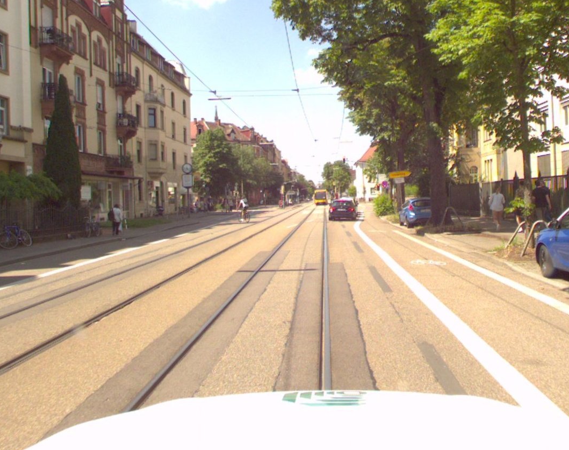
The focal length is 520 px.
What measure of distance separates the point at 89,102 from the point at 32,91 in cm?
740

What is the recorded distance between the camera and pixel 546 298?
24.7 ft

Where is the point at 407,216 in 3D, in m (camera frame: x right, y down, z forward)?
(6.21, -0.45, 25.80)

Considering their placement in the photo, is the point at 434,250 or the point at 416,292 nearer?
the point at 416,292

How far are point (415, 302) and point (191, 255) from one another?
29.8ft

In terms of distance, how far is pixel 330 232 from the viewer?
22919 mm

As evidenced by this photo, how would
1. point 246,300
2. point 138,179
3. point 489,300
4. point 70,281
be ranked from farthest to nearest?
point 138,179 > point 70,281 > point 246,300 > point 489,300

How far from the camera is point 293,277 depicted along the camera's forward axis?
32.9 ft

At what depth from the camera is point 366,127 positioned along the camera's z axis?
40080 mm

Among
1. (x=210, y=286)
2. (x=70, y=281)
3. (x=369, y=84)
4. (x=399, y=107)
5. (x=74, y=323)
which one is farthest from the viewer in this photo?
(x=399, y=107)

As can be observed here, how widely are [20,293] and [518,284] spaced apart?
8674mm

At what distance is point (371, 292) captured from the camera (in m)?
8.20

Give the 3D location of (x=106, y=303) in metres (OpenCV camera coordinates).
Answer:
(-2.66, 1.15, 8.16)

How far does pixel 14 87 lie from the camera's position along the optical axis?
29.8 metres

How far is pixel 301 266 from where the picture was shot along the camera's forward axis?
1159cm

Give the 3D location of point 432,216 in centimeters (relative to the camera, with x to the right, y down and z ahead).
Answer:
(619, -36, 2132)

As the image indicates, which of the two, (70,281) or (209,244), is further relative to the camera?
(209,244)

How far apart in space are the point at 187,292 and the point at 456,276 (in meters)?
4.94

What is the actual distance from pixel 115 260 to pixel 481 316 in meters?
11.1

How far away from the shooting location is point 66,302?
8.54 meters

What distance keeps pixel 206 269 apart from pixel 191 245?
7.13 metres

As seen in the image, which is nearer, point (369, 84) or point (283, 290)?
point (283, 290)

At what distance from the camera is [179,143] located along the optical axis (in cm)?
6255
